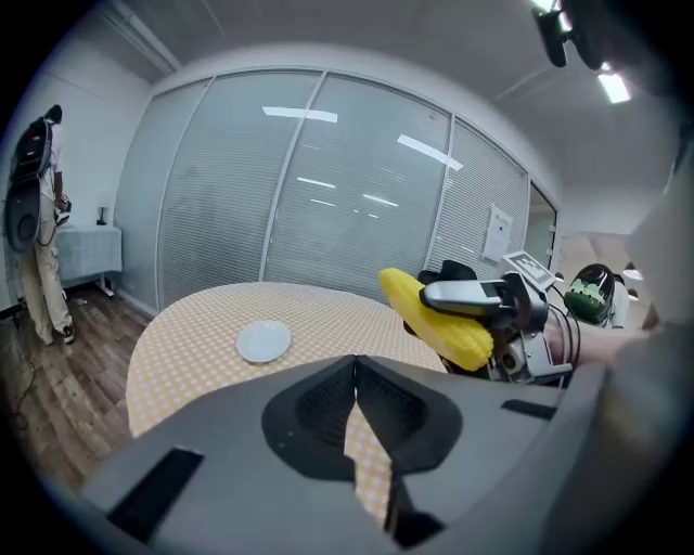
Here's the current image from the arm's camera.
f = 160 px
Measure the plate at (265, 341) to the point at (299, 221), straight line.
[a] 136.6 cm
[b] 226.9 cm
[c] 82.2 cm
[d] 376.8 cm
[c] 82.2 cm
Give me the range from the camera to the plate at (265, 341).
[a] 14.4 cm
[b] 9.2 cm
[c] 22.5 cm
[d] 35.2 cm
[d] 35.2 cm
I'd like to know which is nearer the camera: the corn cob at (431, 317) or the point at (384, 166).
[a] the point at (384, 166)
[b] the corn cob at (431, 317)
[b] the corn cob at (431, 317)
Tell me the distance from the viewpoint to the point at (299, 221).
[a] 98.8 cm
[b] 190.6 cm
[a] 98.8 cm
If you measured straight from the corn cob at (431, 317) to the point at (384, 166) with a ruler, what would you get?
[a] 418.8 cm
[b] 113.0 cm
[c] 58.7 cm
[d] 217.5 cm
[b] 113.0 cm
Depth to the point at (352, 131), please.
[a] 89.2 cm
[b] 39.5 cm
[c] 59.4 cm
[a] 89.2 cm
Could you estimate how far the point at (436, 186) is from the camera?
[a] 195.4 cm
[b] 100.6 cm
[b] 100.6 cm
